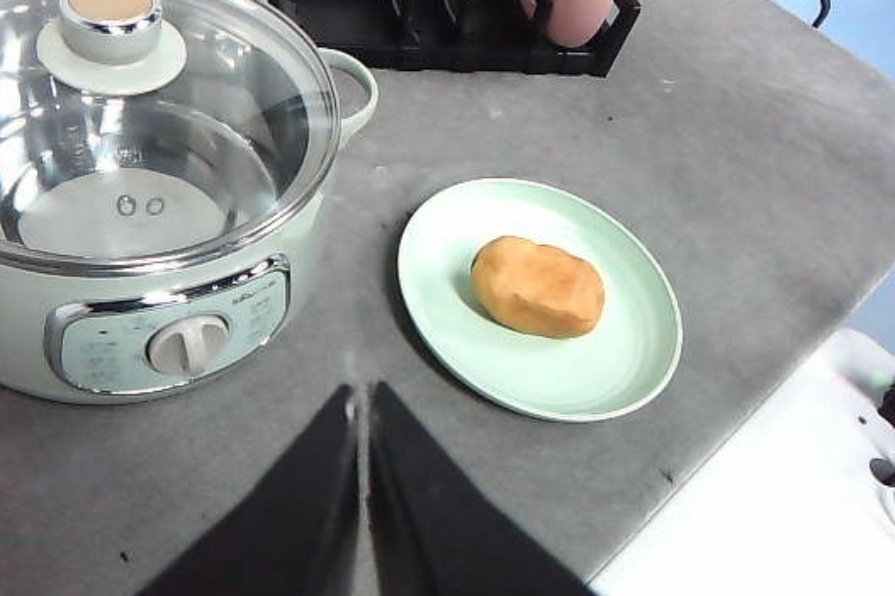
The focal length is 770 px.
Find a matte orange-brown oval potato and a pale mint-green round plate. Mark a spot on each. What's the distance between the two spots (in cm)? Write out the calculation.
Matte orange-brown oval potato: pixel (539, 289), depth: about 50.4 cm
Pale mint-green round plate: pixel (591, 377), depth: about 51.7 cm
Offset in the image plane: about 7.1 cm
Depth offset = 51.7 - 50.4 = 1.3 cm
Straight-line distance = sqrt(offset in the image plane^2 + depth offset^2) = sqrt(7.1^2 + 1.3^2) = 7.2 cm
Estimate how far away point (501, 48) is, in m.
0.736
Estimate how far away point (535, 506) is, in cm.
45.2
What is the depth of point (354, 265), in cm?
54.7
